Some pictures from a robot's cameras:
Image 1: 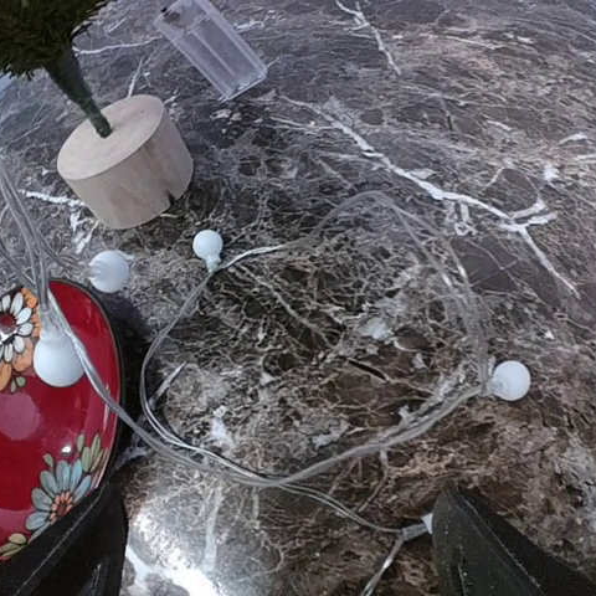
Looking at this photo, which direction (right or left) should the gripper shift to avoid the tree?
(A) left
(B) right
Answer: B
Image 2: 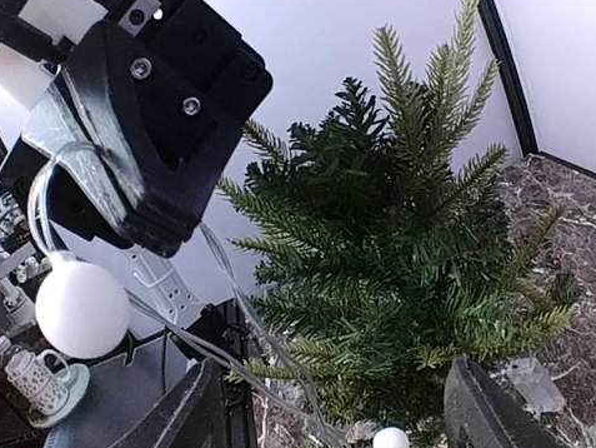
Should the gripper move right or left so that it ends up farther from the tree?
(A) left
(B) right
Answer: A
